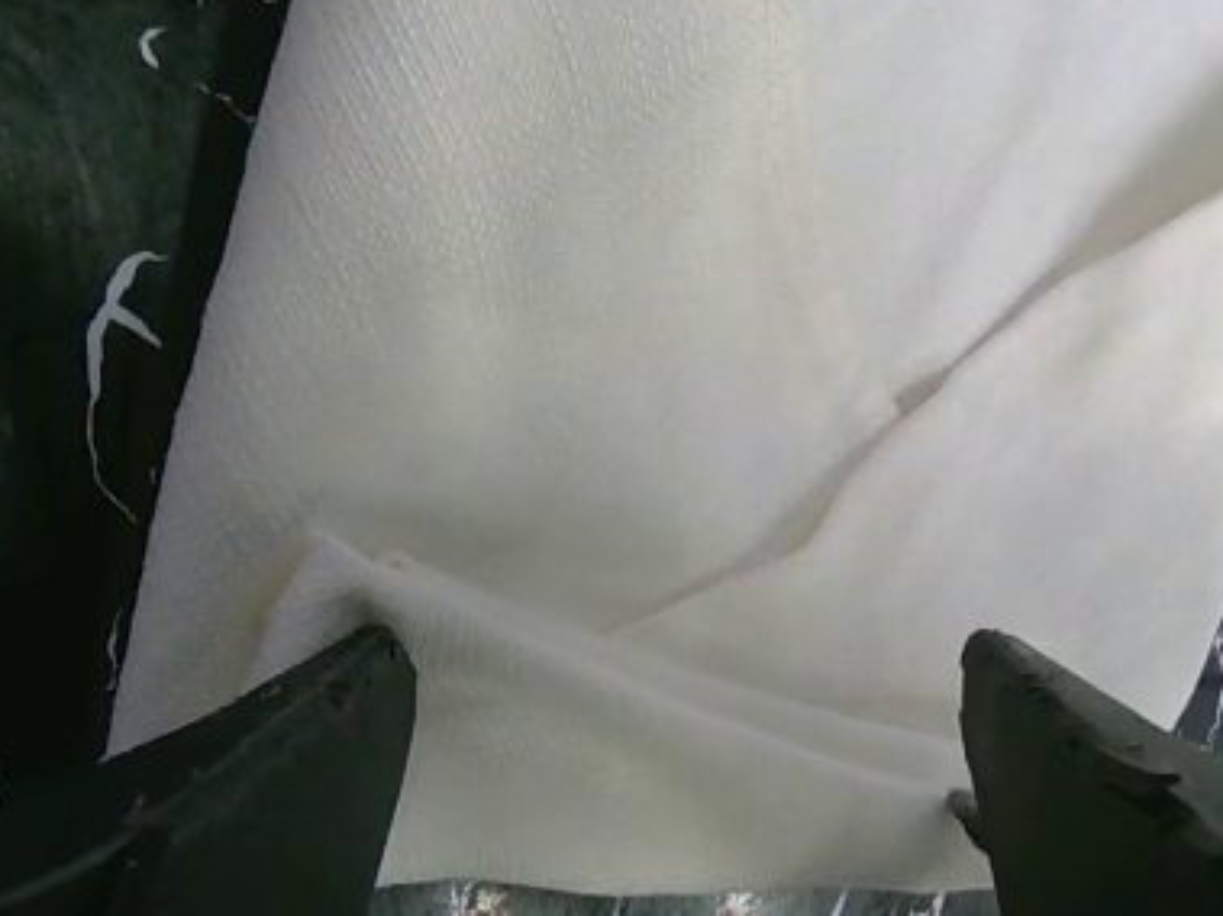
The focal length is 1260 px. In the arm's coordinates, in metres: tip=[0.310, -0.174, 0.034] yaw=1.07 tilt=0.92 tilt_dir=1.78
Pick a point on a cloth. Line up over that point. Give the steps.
Cloth: pixel (808, 137)
Going straight down, the gripper lands at: (547, 601)
Offset right in the picture ≈ 0.048 m
Offset up in the picture ≈ 0.058 m
Picture right, in the arm's axes = (cos(yaw), sin(yaw)) = (cos(1.07), sin(1.07)) = (0.480, 0.877)
Picture up, in the arm's axes = (-sin(yaw), cos(yaw)) = (-0.877, 0.480)
Move = offset right · picture right + offset up · picture up = 0.048 · (0.480, 0.877) + 0.058 · (-0.877, 0.480) = (-0.028, 0.070) m
New position = tip + move = (0.310, -0.174) + (-0.028, 0.070) = (0.282, -0.104) m
Distance to move = √((-0.028)² + 0.070²) = 0.075 m
Lined up before moving (within 0.02 m)? 0.075 ≥ 0.02, so no
